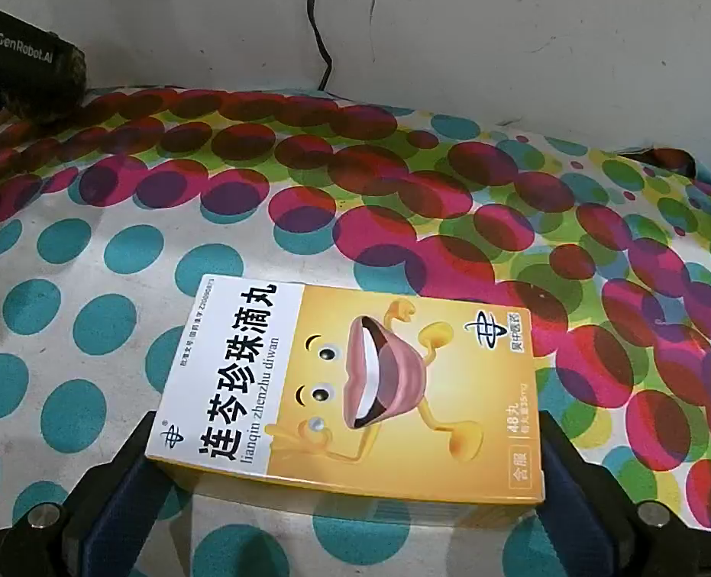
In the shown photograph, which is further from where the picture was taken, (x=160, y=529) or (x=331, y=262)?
(x=331, y=262)

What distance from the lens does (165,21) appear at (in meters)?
0.210

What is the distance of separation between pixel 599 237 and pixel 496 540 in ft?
0.411

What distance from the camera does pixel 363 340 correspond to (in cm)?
10.2

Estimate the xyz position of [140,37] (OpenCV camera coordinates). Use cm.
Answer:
(-12.1, -14.2, 21.8)

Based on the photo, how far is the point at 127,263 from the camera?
6.13 inches

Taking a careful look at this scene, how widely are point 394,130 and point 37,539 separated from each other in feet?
0.669

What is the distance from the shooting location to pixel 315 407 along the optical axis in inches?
3.66

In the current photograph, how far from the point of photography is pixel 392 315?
10.7 cm

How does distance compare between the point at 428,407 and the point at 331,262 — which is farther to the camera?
the point at 331,262

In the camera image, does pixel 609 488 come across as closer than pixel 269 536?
Yes

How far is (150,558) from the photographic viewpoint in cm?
9.6

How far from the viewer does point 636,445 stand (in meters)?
0.118

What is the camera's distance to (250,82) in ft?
0.772

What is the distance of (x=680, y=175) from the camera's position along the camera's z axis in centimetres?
20.8

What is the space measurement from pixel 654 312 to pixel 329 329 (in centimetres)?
12.6

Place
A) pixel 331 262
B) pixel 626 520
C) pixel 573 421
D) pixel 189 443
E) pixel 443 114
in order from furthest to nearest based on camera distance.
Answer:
pixel 443 114 > pixel 331 262 > pixel 573 421 > pixel 189 443 > pixel 626 520

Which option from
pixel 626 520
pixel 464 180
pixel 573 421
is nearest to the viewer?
pixel 626 520

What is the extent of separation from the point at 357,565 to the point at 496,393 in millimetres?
53

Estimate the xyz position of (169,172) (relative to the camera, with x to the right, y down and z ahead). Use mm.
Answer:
(-80, -50, 188)

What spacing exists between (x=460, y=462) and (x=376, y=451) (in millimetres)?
17

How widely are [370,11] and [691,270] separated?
18.5 centimetres

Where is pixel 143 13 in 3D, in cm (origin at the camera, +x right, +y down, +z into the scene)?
(-11.5, -15.1, 20.6)
